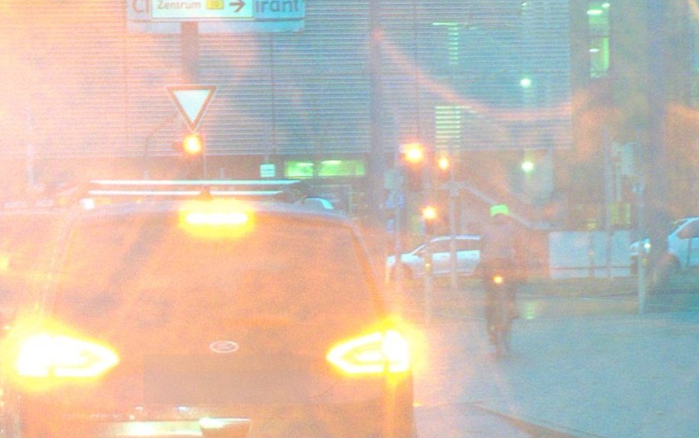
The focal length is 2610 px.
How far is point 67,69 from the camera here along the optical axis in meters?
40.4

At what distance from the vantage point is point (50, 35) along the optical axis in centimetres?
4024

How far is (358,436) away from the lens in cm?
1072

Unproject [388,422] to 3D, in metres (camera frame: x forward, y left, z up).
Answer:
(10.72, -0.16, -0.83)

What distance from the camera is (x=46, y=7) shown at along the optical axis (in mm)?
40255

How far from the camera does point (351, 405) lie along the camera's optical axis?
10621 millimetres

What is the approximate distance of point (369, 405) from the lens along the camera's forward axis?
35.0ft

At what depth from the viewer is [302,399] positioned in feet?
34.9

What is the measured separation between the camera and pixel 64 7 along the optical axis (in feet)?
132

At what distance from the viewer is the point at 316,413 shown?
10.6 meters
